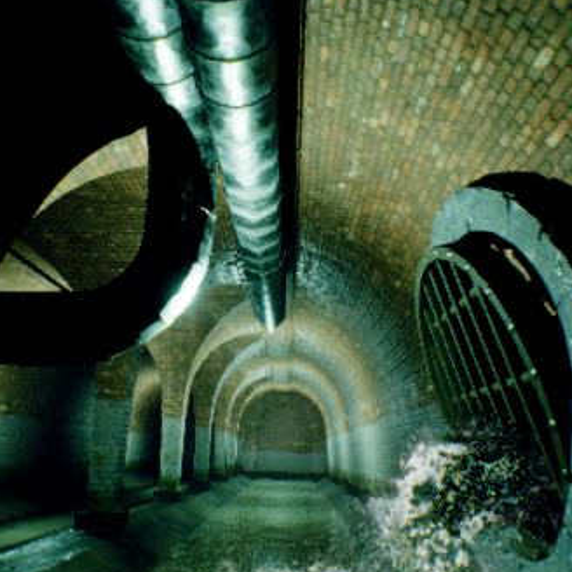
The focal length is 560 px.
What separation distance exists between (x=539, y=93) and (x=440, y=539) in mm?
5983

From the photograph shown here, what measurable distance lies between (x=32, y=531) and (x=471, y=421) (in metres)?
9.64

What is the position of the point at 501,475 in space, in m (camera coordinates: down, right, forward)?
(1.60, 1.83, 5.19)

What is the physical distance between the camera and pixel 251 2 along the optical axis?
2.94 meters

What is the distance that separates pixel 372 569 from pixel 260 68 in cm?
699

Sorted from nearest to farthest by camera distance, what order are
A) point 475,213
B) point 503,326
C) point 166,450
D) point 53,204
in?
point 503,326 → point 475,213 → point 53,204 → point 166,450

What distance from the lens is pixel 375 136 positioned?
5.56 m

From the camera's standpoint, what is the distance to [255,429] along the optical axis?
1290 inches

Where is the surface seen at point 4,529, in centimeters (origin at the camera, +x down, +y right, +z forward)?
(489, -576, 1139)

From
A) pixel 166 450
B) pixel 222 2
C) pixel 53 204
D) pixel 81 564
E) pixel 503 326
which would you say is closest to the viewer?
pixel 222 2

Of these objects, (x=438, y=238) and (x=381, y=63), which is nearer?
(x=381, y=63)

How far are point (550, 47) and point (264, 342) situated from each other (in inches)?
597

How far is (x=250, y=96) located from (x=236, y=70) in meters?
0.32

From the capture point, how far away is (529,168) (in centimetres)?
418

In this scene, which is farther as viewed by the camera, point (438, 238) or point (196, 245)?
point (438, 238)

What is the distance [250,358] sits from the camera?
19773mm

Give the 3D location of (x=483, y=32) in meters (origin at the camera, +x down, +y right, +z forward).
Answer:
(-1.70, 1.30, 3.69)

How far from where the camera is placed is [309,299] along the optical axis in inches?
492

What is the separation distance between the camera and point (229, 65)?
337cm

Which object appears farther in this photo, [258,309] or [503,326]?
[258,309]

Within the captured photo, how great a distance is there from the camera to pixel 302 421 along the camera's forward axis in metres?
33.2

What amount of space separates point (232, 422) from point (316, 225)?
69.9 feet

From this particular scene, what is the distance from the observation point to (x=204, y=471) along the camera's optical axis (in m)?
18.0
